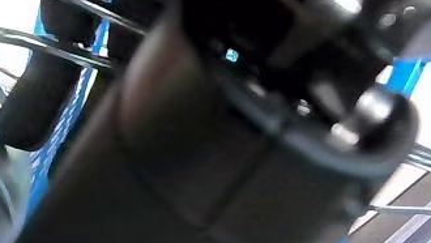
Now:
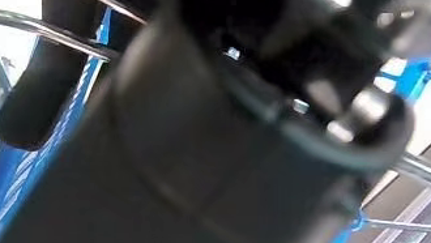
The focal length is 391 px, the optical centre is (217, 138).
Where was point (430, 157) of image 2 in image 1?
[417, 190]
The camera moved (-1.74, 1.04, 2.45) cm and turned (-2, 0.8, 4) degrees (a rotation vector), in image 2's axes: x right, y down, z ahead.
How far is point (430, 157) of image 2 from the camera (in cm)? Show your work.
Match in image 1: (417, 190)
Lens distortion: small
Without the rotation = (417, 190) rotated by (2, -0.8, -4) degrees = (412, 162)
Shift in x = 412 - 430 = -18 px
Pixels from centre = 412 - 217 = 195 px
Depth = (focal length × move right - pixels from centre × move ahead) / shift = (391 × (-1.74) - 195 × 2.45) / (-18) = (-680.34 - 477.75) / (-18) = -1158.09 / (-18) = 64.3 cm
